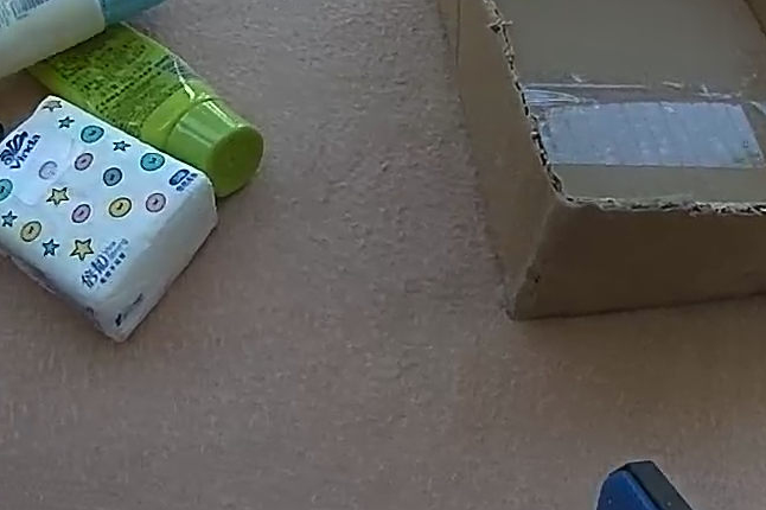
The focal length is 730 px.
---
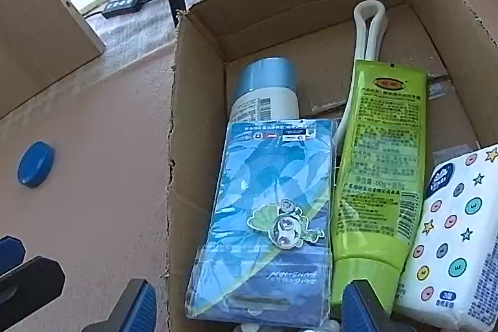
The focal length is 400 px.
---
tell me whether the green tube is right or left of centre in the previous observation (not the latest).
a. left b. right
a

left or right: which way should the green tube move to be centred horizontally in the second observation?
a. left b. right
a

